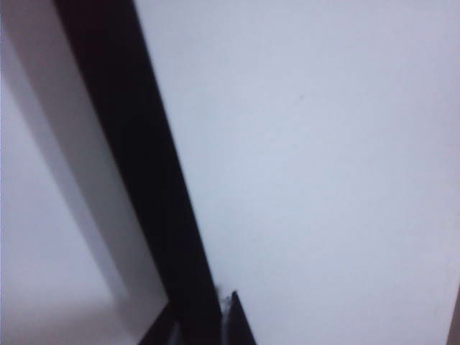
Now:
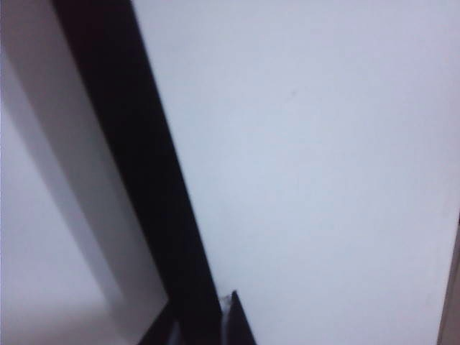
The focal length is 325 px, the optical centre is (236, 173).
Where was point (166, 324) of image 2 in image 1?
on the gripper
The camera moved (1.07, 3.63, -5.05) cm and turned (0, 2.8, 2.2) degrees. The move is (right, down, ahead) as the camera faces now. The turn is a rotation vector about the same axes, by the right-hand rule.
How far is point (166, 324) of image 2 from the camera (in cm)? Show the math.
Same point in image 1: it moves with the camera, so can't triangulate
Depth by eye: about 8.2 cm
